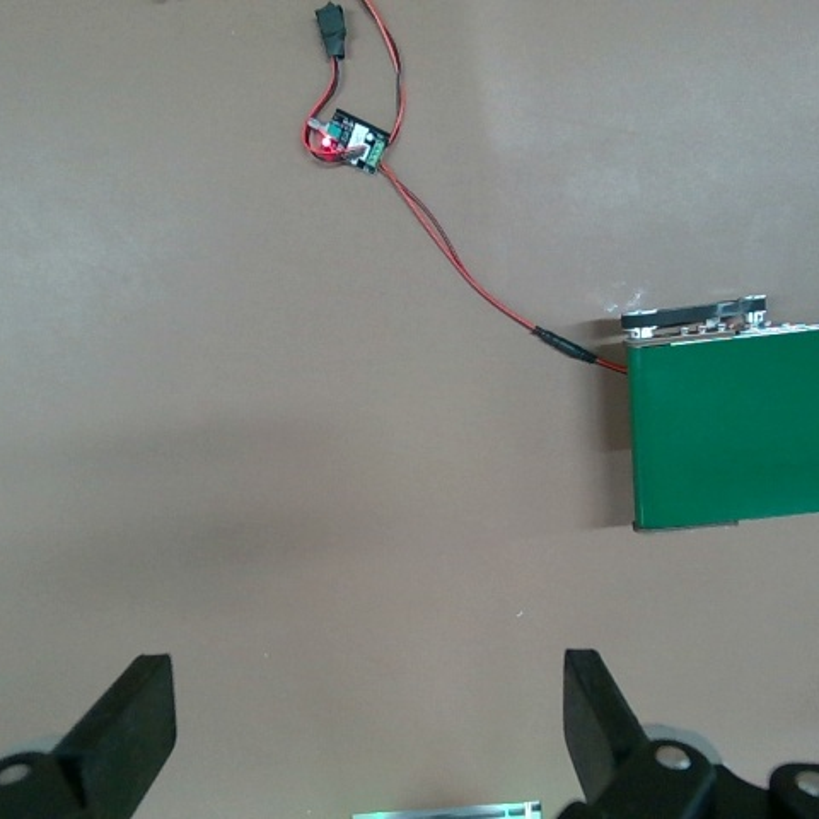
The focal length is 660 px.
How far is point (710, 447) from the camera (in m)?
0.518
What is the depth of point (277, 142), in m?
0.547
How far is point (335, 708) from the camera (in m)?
0.652
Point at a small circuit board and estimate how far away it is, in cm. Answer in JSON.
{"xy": [354, 135], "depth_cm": 53.6}
